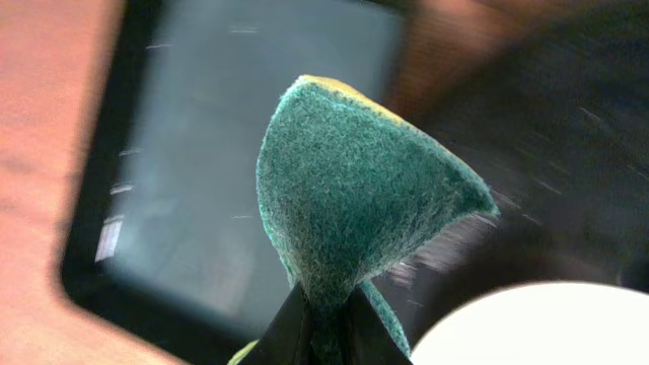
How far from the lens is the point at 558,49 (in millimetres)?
194

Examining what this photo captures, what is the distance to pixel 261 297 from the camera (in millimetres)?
243

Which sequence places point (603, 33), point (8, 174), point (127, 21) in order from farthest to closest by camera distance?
1. point (8, 174)
2. point (127, 21)
3. point (603, 33)

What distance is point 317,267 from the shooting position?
0.079 meters

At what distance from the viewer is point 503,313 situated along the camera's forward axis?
206 millimetres

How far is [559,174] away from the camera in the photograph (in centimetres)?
19.7

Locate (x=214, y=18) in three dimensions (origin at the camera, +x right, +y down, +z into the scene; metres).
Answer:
(-0.083, -0.122, 0.241)

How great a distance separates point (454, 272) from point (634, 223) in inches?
4.12

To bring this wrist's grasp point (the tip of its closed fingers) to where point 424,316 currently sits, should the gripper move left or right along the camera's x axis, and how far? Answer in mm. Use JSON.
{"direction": "right", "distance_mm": 65}

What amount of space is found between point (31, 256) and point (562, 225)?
0.417 metres

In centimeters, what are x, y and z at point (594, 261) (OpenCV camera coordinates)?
(16.0, 4.6, 19.5)

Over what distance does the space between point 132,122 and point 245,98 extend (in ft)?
0.310

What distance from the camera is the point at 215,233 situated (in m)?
0.249

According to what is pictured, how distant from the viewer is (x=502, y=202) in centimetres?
20.5

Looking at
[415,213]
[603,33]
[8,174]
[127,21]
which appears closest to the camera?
[415,213]

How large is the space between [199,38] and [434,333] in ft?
0.876

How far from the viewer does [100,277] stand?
0.262m

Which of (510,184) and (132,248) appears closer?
(510,184)

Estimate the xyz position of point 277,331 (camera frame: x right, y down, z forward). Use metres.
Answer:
(-0.010, 0.029, 0.065)

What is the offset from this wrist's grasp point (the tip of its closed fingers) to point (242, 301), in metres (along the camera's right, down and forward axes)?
(-0.062, 0.055, 0.151)

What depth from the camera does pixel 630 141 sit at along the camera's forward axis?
18.8 centimetres

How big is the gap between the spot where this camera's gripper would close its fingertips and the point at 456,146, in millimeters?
152

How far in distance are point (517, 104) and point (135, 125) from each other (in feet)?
0.893

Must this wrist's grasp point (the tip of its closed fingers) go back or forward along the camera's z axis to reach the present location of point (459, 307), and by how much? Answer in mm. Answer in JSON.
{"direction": "forward", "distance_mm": 117}

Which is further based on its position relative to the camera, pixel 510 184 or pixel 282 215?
pixel 510 184

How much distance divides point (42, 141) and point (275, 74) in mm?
219

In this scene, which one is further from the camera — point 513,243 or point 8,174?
point 8,174
